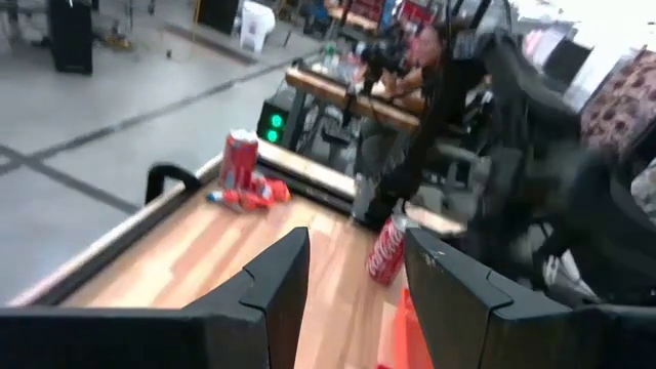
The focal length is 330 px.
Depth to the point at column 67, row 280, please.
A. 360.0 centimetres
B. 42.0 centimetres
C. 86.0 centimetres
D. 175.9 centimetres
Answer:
B.
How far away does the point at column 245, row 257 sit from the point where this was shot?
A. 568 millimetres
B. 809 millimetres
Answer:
A.
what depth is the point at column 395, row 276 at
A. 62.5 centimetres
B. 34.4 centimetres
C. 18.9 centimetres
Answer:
A.
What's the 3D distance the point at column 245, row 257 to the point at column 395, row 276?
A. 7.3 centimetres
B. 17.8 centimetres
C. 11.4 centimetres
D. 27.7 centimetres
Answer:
D.
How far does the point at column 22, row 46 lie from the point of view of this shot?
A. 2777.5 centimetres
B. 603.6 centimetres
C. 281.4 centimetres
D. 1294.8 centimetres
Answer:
C.
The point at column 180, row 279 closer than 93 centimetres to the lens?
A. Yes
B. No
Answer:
A.
